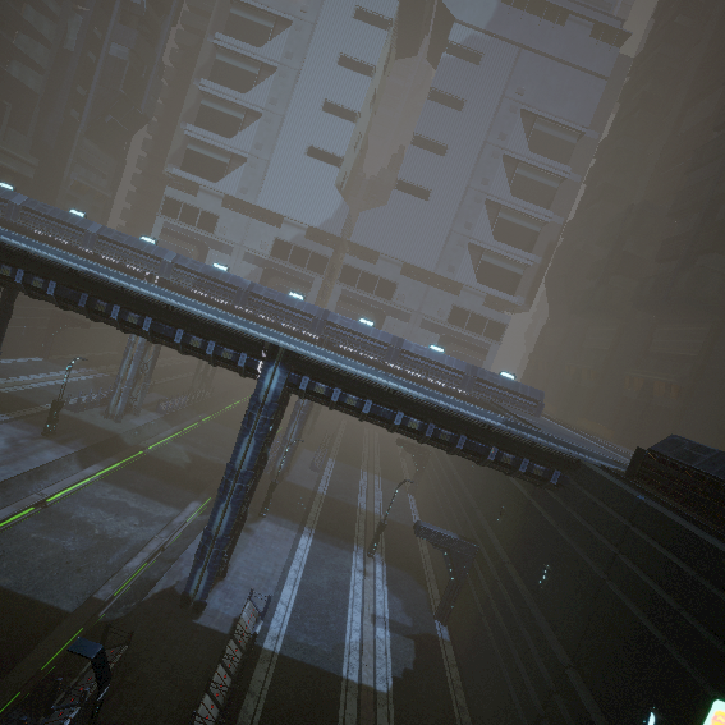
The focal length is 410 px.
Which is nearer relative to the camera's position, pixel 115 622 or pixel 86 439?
pixel 115 622

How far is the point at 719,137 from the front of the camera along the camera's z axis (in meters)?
34.1

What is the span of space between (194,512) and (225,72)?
56.6m

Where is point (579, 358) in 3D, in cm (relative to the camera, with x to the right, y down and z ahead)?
(2593, -40, 4879)

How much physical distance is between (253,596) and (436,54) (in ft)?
239

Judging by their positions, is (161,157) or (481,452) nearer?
(481,452)

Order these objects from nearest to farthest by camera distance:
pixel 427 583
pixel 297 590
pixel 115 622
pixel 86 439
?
pixel 115 622 → pixel 297 590 → pixel 427 583 → pixel 86 439

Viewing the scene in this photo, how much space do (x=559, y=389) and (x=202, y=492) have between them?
42.5 metres

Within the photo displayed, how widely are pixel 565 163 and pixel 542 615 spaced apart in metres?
56.6

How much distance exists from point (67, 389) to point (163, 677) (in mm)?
29131

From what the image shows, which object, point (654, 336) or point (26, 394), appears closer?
point (26, 394)

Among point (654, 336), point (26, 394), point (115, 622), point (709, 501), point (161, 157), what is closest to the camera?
point (709, 501)

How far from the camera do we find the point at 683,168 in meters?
42.5

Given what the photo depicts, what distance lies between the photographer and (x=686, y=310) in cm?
3273

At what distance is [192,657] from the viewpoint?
15161 mm

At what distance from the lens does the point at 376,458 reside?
48141mm

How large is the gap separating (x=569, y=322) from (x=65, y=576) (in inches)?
2238

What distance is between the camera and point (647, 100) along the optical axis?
52971 mm

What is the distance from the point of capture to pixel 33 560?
1816cm

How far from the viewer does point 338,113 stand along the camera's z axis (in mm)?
54521

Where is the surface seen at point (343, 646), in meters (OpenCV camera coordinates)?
(-0.87, 12.91, 18.35)

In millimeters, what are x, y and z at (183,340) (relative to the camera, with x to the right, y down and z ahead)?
(-7129, -847, 16326)

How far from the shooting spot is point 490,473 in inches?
962
